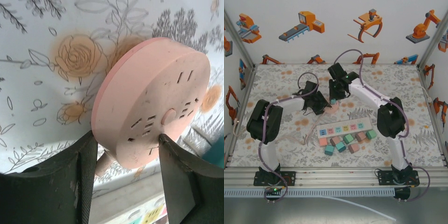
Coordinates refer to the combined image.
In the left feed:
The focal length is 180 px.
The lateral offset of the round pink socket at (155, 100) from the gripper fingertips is 17 mm to the right.
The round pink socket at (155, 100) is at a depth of 111 mm.
